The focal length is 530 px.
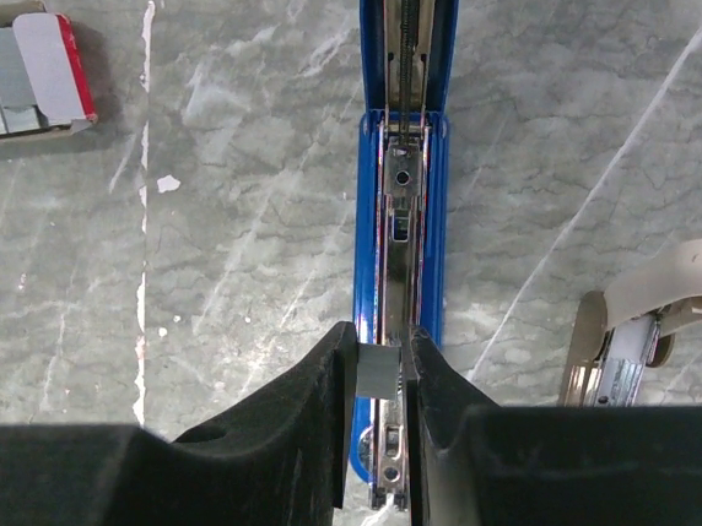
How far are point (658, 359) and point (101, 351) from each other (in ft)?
0.717

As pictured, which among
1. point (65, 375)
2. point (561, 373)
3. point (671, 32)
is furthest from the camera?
point (65, 375)

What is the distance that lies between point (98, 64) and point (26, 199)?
0.198ft

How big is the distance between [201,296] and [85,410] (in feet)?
0.249

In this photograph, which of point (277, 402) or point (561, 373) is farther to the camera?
point (561, 373)

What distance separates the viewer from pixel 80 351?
0.230 meters

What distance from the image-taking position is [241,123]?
20.1 cm

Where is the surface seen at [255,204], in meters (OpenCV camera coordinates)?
(-0.036, -0.022, 0.208)

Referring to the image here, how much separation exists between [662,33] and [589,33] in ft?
0.083

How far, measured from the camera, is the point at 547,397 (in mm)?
212

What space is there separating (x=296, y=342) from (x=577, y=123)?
0.137 metres

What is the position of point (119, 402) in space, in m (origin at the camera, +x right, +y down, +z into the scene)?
(-0.098, 0.060, 0.234)

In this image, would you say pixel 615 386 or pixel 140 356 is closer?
pixel 615 386

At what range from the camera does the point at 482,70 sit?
187 millimetres

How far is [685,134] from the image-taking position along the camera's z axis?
7.21 inches

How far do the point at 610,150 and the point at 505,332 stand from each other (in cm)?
8.0

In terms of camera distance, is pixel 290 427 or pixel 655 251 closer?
pixel 290 427

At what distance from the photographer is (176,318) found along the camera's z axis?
0.222 m

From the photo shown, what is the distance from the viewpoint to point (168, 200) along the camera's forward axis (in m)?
0.211

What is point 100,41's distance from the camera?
0.656 feet

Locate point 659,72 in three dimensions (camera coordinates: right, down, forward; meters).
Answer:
(0.110, -0.068, 0.180)

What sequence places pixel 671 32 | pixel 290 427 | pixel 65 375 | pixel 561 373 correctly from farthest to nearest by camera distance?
pixel 65 375 > pixel 561 373 > pixel 671 32 > pixel 290 427

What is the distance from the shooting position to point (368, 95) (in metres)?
0.160
